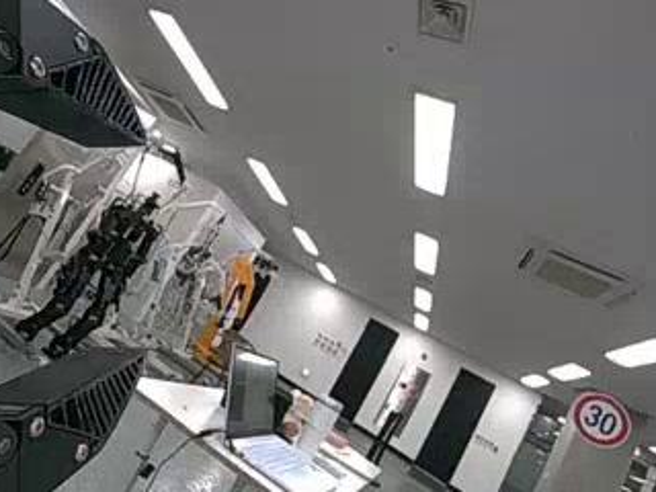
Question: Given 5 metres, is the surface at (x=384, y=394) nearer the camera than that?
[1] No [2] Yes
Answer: 1

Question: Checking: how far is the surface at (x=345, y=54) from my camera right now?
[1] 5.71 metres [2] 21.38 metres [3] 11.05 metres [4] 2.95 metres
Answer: 4

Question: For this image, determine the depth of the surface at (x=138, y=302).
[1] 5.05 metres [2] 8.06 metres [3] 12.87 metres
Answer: 1

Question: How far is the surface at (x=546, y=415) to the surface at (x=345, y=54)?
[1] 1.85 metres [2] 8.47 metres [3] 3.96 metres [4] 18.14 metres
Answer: 2

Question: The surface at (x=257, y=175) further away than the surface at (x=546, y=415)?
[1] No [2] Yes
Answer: 1

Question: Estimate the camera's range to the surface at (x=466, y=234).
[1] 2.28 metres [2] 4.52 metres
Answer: 2

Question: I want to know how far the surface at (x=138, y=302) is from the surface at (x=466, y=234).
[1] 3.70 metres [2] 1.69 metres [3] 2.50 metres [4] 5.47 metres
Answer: 1

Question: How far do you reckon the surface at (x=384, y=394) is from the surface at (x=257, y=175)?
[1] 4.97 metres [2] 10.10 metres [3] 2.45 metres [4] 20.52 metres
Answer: 1

